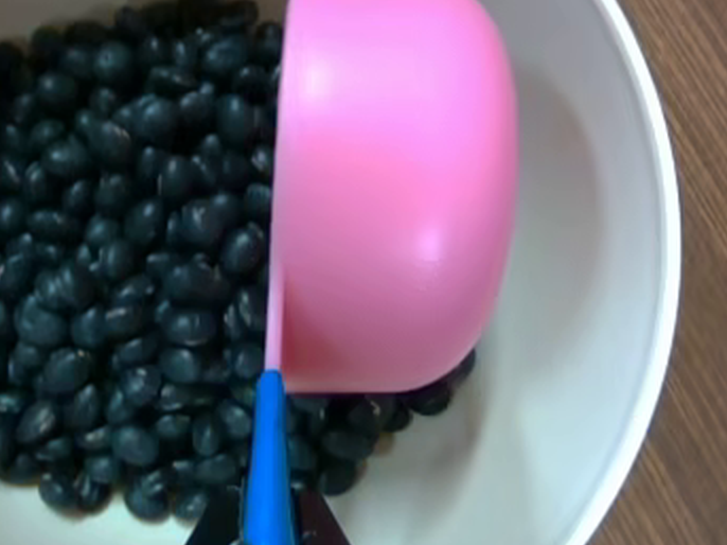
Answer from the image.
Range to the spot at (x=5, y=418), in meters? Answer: 0.139
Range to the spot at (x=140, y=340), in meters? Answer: 0.142
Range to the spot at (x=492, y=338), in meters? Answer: 0.161
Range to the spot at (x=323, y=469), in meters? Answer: 0.158
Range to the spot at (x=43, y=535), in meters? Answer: 0.140
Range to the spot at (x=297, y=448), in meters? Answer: 0.154
